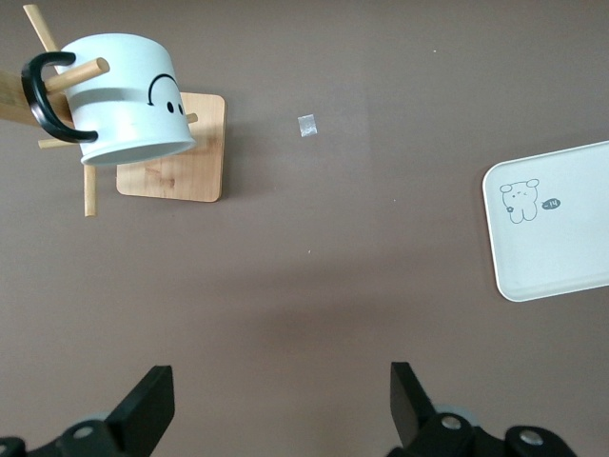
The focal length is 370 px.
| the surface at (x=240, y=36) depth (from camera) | 54 centimetres. |
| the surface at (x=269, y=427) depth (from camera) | 61 centimetres. |
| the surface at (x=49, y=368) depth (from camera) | 61 centimetres. |
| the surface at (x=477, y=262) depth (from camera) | 57 centimetres. |
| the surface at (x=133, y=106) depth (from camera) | 28 centimetres. |
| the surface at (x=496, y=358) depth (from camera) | 59 centimetres. |
